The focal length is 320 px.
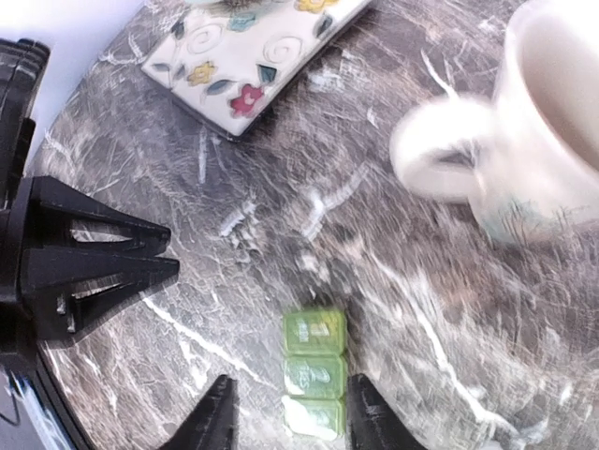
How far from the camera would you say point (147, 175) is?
30.8 centimetres

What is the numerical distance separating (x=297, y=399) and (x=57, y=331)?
5.90 inches

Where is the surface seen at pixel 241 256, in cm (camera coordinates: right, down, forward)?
(-4.0, 2.4, 25.3)

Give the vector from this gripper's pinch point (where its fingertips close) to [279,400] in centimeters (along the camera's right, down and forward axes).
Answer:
(-0.9, 8.0, 12.4)

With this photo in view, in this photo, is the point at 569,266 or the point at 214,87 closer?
the point at 569,266

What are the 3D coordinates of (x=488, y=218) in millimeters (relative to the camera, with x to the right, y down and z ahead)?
(122, -4, 173)

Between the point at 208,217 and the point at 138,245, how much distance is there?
0.359 ft

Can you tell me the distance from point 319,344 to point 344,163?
13.3 cm

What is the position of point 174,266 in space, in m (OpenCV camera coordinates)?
(-0.059, 0.021, 0.154)

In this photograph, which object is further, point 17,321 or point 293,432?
point 293,432

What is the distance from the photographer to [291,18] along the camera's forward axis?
28.2 centimetres

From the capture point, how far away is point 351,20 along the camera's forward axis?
25.1cm

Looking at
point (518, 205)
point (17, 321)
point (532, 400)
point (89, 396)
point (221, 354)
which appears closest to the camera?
point (17, 321)

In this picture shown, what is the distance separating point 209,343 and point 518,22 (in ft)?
0.927

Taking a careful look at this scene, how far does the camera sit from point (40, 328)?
0.373 ft

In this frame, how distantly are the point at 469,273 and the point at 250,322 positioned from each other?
0.164 meters

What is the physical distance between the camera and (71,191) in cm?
13.4

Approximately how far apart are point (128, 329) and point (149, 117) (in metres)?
0.230

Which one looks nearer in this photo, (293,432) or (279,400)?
(293,432)

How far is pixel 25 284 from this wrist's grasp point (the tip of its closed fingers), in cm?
10.8

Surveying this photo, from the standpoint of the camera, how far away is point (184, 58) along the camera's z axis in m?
0.317

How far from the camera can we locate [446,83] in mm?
226

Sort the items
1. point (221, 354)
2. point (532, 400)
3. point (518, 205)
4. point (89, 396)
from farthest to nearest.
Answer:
point (89, 396) → point (221, 354) → point (532, 400) → point (518, 205)

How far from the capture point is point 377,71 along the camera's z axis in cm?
24.8

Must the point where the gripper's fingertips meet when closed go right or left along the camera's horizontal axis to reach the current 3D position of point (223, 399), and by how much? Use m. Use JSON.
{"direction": "left", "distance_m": 0.018}

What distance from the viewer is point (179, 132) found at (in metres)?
0.306

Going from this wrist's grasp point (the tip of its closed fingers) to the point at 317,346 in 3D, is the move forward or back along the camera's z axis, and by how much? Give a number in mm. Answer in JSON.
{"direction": "forward", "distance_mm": 101}
